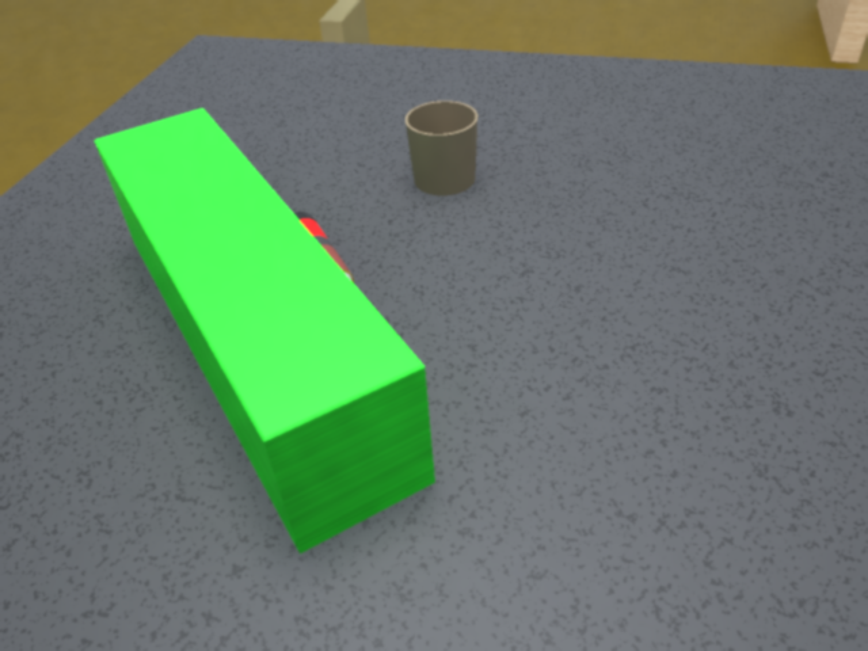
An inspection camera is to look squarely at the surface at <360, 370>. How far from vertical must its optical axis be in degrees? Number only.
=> 0
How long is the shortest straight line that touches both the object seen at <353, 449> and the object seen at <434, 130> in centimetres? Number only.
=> 9.7
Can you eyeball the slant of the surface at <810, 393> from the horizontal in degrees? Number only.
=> 0
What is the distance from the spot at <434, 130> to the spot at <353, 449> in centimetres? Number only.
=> 25.4
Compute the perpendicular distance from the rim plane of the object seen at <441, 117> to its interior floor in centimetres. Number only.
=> 3.6
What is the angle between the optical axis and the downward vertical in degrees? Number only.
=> 48
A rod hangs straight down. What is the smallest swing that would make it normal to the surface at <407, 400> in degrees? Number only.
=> 90
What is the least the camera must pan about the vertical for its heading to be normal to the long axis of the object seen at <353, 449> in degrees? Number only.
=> 59
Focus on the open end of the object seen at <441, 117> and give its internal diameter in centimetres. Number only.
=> 3.8
